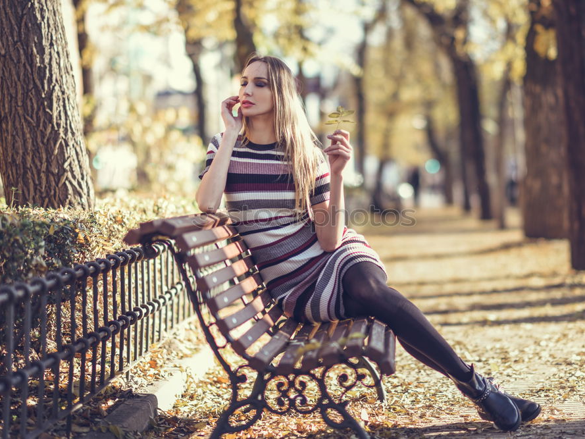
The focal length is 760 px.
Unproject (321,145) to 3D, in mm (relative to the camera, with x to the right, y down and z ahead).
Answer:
(171, -436, 4467)

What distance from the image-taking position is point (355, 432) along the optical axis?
3.43 meters

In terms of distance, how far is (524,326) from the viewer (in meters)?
6.70

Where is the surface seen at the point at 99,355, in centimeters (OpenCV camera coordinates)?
(-114, 80, 448)

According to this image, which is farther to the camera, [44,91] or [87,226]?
[44,91]

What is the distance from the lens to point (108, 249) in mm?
4184

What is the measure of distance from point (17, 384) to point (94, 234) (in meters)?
1.18

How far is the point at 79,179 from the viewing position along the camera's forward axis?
5.05 metres

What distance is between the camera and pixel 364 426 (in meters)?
3.93

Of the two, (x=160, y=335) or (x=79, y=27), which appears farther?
(x=79, y=27)

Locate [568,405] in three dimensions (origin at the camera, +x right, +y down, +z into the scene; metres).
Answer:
(1.53, 1.03, 4.17)

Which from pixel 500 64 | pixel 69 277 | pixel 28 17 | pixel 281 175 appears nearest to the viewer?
pixel 69 277

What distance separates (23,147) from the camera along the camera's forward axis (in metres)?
4.89

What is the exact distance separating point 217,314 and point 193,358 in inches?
78.1

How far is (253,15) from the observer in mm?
13067

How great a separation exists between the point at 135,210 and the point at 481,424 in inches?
101

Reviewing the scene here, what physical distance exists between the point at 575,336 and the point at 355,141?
3282 centimetres

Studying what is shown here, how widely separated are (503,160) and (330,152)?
53.6 ft

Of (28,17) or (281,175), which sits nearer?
(281,175)

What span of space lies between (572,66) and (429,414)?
623 cm

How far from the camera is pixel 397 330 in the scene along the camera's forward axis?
3.60 m

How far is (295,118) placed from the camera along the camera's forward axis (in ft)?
13.1

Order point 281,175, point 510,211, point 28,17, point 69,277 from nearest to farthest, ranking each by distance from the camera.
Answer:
point 69,277 → point 281,175 → point 28,17 → point 510,211
